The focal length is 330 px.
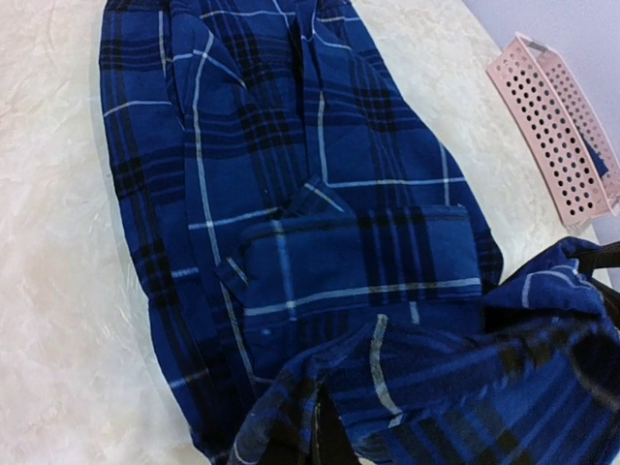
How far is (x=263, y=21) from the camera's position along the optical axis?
266mm

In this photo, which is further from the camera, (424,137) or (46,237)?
(424,137)

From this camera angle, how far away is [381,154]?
0.242 metres

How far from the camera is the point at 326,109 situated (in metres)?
0.237

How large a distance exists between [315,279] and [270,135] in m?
0.110

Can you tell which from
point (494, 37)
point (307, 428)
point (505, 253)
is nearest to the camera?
point (307, 428)

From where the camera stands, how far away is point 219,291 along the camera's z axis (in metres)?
0.184

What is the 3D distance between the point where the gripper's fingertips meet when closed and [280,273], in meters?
0.084

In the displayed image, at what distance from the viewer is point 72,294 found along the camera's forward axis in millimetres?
169

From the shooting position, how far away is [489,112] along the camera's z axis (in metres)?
0.384

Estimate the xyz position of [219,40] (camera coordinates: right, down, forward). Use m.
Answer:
(-0.070, -0.147, 0.225)

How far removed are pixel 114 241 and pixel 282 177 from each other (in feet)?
0.393

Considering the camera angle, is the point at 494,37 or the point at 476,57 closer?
the point at 476,57

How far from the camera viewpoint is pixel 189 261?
18.5cm

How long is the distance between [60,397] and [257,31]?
1.055ft

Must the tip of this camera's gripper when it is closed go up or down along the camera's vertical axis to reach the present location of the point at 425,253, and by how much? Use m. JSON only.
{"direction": "up", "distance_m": 0.038}

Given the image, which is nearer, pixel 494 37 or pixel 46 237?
pixel 46 237

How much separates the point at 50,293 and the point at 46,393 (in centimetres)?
6.5

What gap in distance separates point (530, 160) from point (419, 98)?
8.17 inches

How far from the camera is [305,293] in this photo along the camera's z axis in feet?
0.561

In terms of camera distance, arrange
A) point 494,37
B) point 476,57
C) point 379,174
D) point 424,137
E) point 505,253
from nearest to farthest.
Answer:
point 379,174, point 424,137, point 505,253, point 476,57, point 494,37

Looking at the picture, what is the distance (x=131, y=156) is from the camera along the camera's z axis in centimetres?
18.9

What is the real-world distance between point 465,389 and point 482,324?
0.060 m

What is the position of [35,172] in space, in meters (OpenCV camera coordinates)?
(-0.194, -0.039, 0.177)

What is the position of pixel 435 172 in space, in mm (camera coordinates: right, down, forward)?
(106, -45, 256)

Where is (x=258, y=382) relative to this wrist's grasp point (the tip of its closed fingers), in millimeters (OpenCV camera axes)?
(-28, 34, 77)

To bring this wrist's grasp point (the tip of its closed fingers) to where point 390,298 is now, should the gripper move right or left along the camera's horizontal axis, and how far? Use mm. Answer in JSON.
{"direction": "right", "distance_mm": 45}
